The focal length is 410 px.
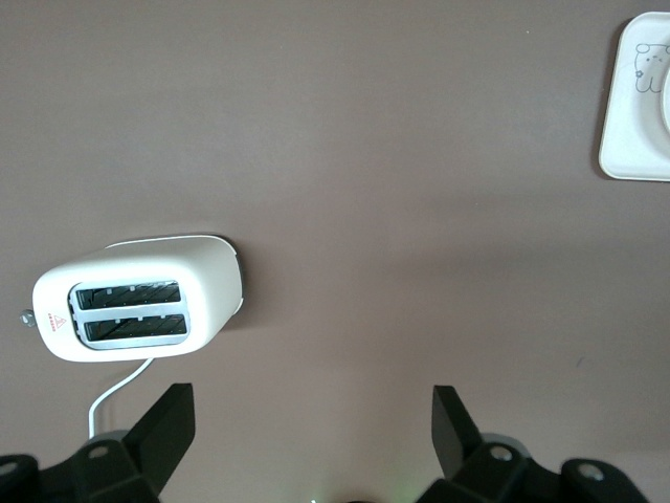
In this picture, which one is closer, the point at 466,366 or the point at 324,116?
the point at 324,116

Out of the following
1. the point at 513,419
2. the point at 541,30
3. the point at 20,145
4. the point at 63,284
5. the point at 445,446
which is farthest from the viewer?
the point at 513,419

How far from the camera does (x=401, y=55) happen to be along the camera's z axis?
572 mm

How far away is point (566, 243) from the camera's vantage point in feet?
2.039

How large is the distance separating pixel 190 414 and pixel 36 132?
647 mm

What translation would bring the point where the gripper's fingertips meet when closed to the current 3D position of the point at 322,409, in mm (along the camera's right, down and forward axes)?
(-16, 197, 521)

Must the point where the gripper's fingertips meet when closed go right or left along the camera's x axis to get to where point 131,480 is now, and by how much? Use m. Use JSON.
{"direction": "left", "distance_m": 0.035}

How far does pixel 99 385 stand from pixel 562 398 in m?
0.781

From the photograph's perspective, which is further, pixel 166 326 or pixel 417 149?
pixel 417 149

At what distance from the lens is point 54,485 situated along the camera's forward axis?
100 mm

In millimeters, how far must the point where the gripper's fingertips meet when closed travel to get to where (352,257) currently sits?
473

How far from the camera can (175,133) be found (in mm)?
599

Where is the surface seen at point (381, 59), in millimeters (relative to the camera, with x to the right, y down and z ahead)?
(61, -279, 574)

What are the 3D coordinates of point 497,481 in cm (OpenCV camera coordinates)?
(3.7, 5.3, 9.4)

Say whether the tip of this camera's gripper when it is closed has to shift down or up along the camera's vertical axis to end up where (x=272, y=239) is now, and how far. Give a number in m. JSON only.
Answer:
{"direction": "up", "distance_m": 0.088}

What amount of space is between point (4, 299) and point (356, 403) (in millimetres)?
602

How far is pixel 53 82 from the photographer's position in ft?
1.926

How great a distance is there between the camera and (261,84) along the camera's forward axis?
58.3 cm

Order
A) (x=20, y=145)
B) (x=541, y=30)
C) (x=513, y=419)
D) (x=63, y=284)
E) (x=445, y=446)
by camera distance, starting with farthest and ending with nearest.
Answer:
(x=513, y=419), (x=20, y=145), (x=541, y=30), (x=63, y=284), (x=445, y=446)

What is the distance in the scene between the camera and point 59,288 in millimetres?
482

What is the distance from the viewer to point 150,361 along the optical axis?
2.191 ft

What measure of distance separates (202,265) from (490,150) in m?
0.438

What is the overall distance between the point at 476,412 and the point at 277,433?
0.341 meters

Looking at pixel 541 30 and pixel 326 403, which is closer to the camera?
pixel 541 30

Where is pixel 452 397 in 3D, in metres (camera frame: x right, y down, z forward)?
(0.040, 0.049, 0.140)

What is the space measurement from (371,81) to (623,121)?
36.8cm

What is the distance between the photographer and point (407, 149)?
1.962 ft
